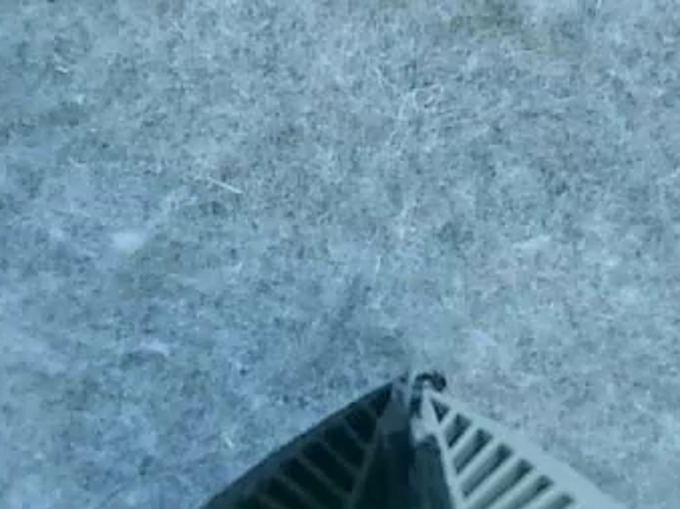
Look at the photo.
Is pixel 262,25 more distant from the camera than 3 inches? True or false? True
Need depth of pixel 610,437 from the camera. 4.9 inches
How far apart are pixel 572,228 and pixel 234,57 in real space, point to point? 2.3 inches
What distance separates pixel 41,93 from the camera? 5.8 inches
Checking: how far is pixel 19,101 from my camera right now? 5.8 inches
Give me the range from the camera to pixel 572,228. 5.1 inches
